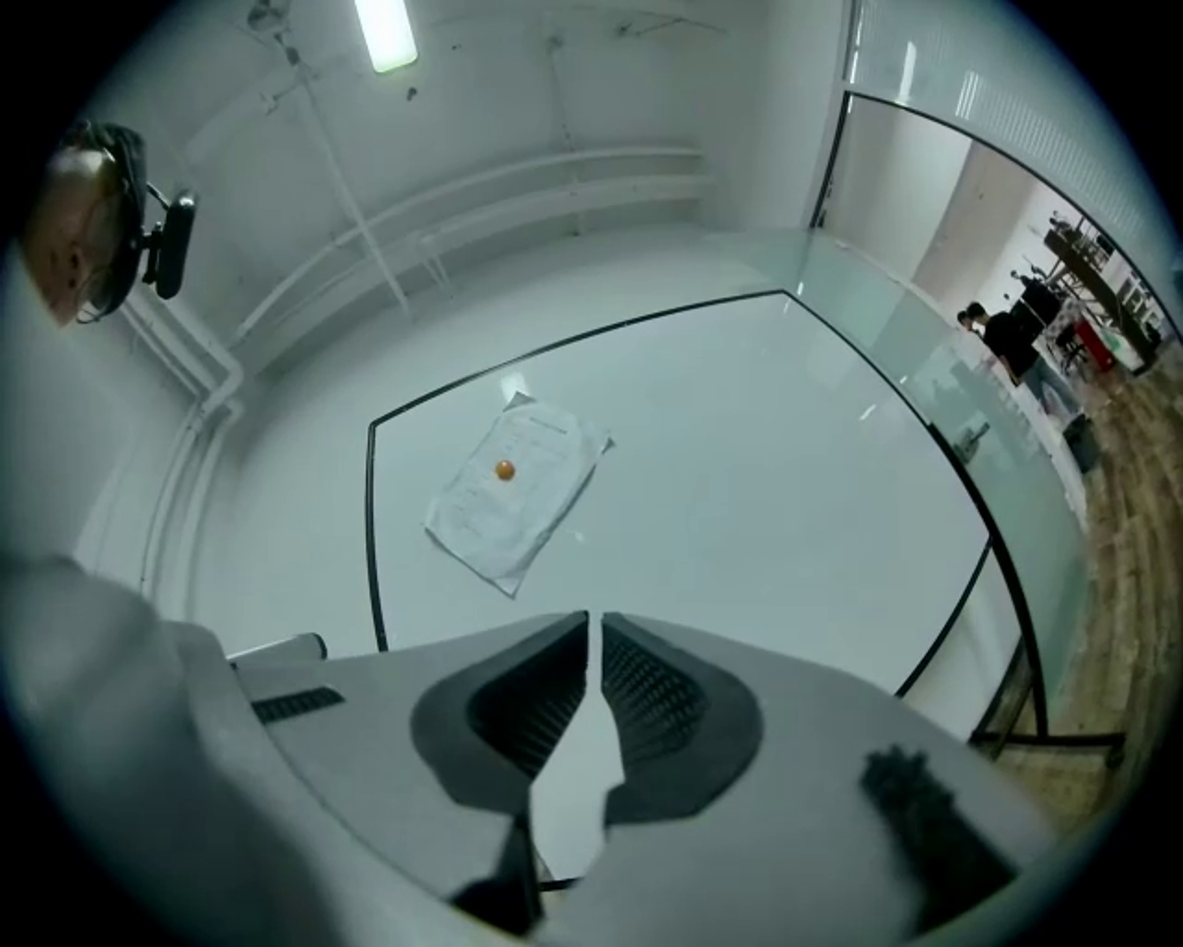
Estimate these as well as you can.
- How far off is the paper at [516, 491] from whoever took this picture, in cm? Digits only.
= 42.3
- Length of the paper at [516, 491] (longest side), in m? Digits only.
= 0.303
